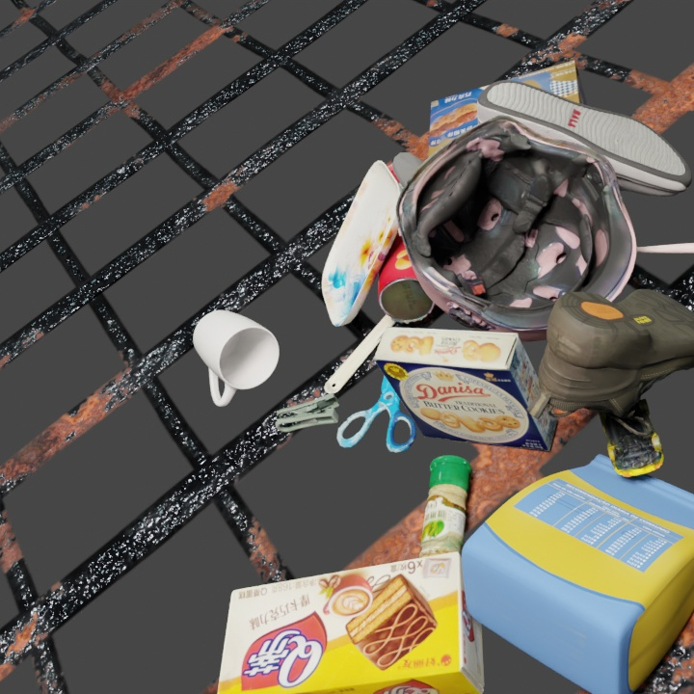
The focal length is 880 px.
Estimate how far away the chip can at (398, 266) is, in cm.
108.5
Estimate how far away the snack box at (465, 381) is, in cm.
86.8
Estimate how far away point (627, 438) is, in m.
0.819
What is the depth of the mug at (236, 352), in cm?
109.2
